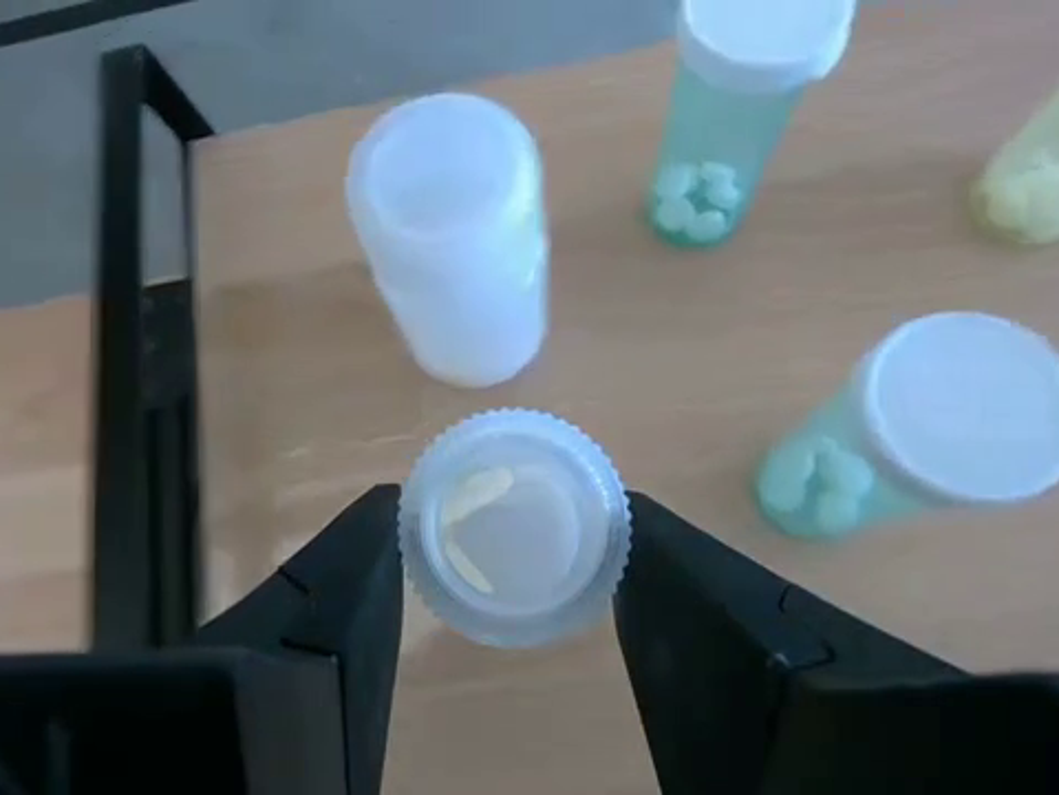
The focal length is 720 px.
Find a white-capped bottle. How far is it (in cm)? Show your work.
Position in the image: (510, 531)
Opposite edges: (514, 409), (514, 648)
Size in pixels = 648 - 409 = 239 px
True size ≈ 3.2 cm
Depth = focal length × true size / size in pixels = 720 × 3.2 / 239 = 9.6 cm
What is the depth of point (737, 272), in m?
0.165
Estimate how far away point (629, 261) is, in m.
0.169
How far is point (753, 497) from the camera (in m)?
0.150
